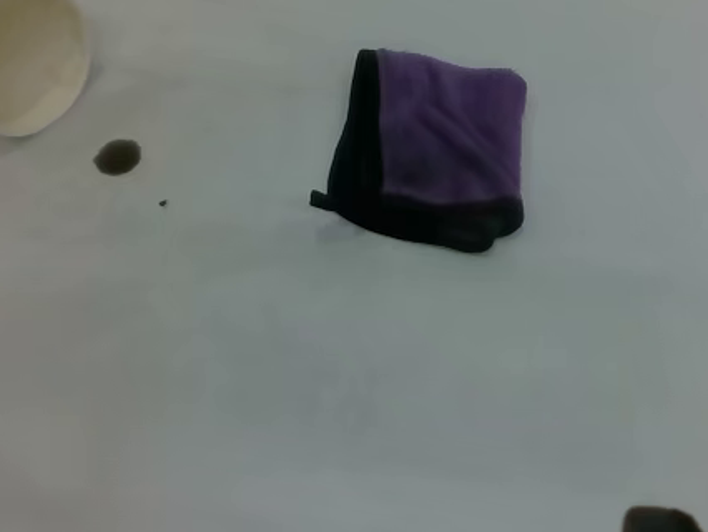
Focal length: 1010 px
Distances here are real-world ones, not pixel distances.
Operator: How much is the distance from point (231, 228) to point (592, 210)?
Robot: around 20.5cm
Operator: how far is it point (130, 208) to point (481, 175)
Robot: around 20.1cm
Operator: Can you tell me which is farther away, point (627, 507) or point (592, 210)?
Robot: point (592, 210)
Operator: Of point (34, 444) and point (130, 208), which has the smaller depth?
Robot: point (34, 444)
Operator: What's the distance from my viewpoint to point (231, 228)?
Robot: around 57.5cm
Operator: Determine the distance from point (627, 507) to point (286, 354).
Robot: around 18.8cm
